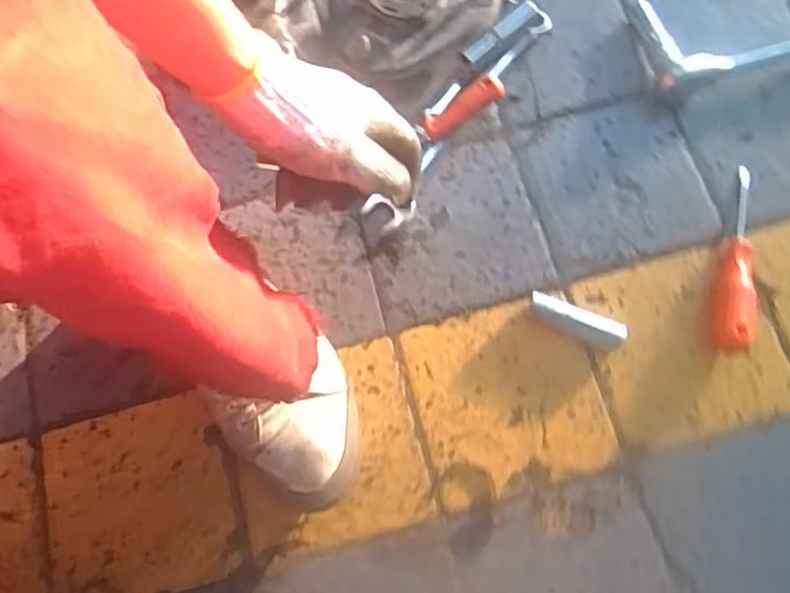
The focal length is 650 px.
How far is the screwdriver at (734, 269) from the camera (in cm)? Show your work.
Edges: (738, 166), (737, 350)
Actual size parallel to the image plane ~ 15.3 cm
Size in pixels = sqrt((738 - 737)**2 + (350 - 166)**2) = 184 px
Depth = focal length * actual size / size in pixels = 650 * 15.3 / 184 = 54.0 cm
